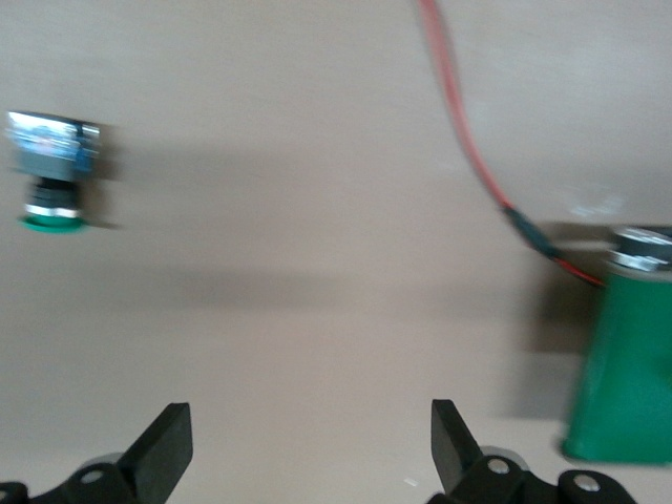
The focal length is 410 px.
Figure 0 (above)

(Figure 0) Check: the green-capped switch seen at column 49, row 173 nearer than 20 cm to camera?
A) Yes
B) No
B

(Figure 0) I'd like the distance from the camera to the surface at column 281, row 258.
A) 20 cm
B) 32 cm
B

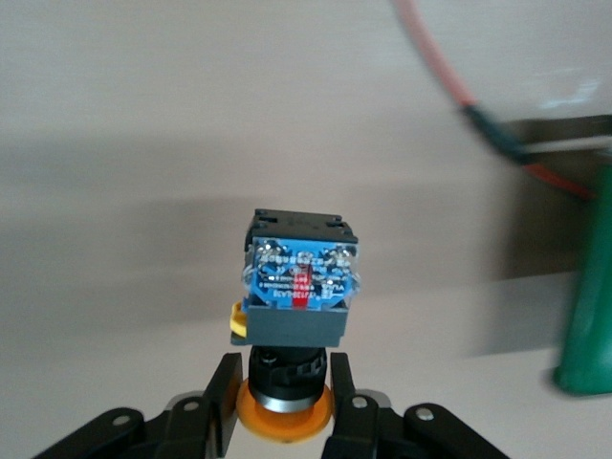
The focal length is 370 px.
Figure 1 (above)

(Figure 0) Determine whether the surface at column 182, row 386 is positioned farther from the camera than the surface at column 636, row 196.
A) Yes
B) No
A

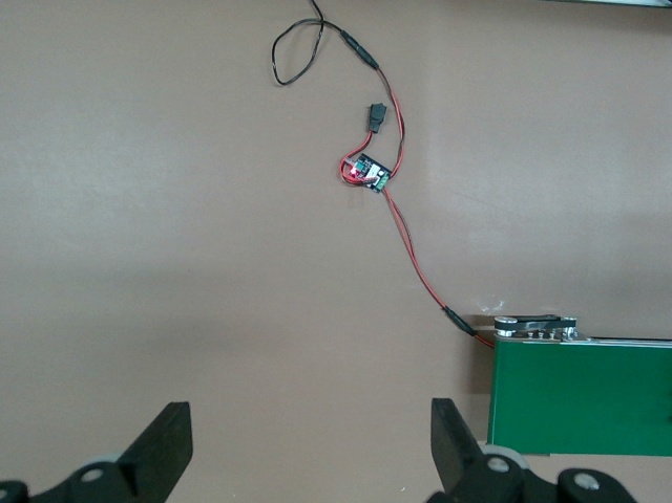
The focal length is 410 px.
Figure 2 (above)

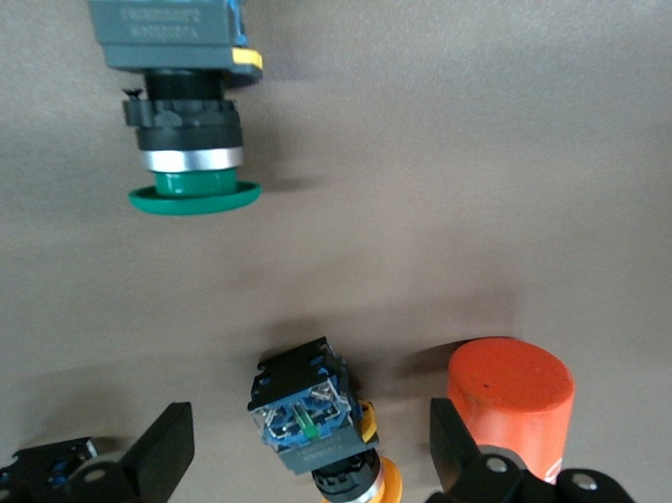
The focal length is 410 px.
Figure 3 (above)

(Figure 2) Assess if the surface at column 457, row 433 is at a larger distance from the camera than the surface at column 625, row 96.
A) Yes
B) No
B

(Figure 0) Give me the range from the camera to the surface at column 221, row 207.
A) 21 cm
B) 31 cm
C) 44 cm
B

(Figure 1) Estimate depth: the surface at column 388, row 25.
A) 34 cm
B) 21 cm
B

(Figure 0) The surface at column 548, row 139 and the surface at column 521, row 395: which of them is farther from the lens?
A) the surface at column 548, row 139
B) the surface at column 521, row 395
B

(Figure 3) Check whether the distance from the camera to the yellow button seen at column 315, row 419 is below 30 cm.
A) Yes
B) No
A

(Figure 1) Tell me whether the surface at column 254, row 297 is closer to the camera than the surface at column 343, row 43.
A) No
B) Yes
B

